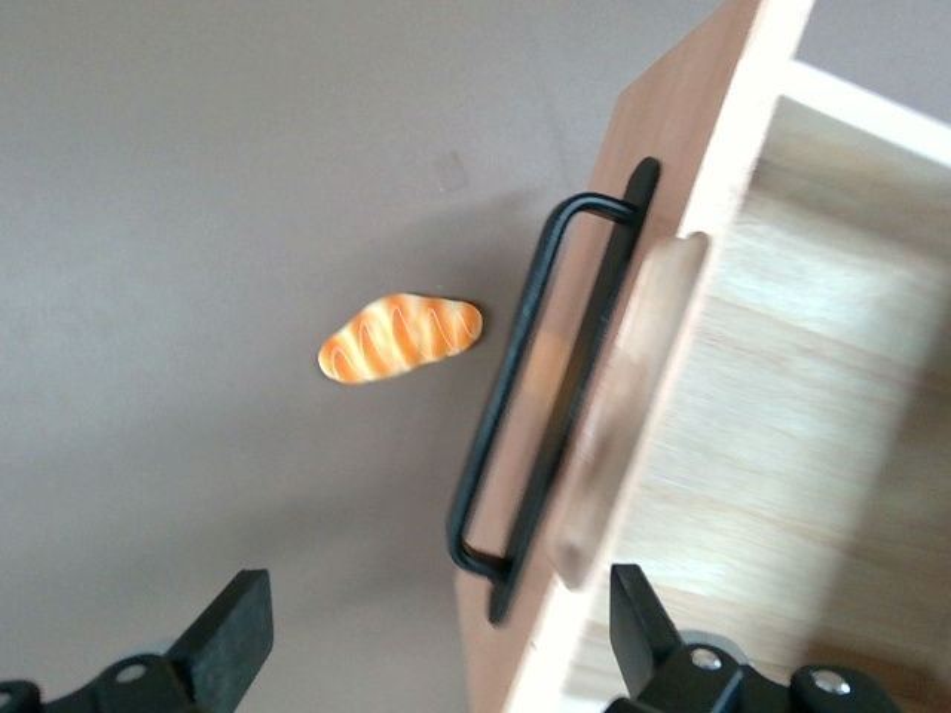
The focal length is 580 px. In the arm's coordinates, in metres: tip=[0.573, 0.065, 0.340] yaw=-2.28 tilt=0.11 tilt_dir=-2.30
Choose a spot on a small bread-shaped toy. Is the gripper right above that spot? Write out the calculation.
Small bread-shaped toy: at (398, 339)
Where the gripper would land: (421, 365)
Gap right in the picture ≈ -0.017 m
Gap up in the picture ≈ 0.023 m
Picture right, in the arm's axes = (cos(yaw), sin(yaw)) = (cos(-2.28), sin(-2.28)) = (-0.651, -0.759)
Picture up, in the arm's axes = (-sin(yaw), cos(yaw)) = (0.759, -0.651)
Move = gap right × picture right + gap up × picture up = -0.017 × (-0.651, -0.759) + 0.023 × (0.759, -0.651) = (0.029, -0.002) m
Goal = tip + move = (0.573, 0.065) + (0.029, -0.002) = (0.602, 0.063) m
Length of the move = √(0.029² + (-0.002)²) = 0.029 m
Lined up (within 0.02 m)? 0.029 ≥ 0.02, so no
